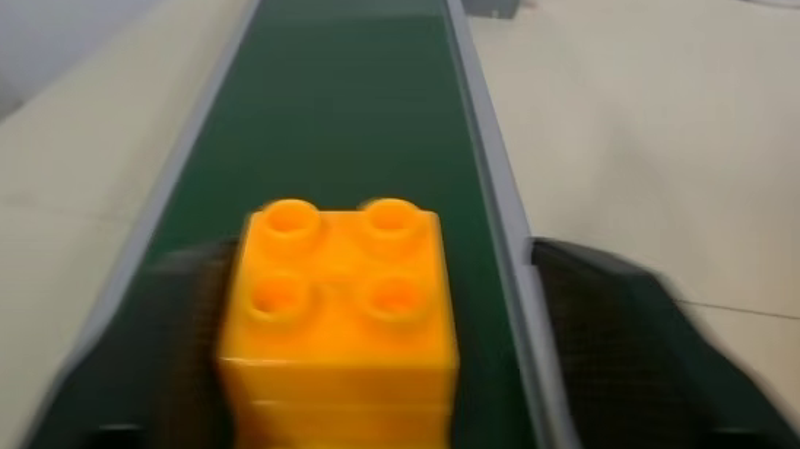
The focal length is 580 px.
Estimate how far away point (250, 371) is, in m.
0.078
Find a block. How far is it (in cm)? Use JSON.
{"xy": [340, 338], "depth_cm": 7.9}
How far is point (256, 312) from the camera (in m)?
0.082
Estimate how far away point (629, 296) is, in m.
0.074
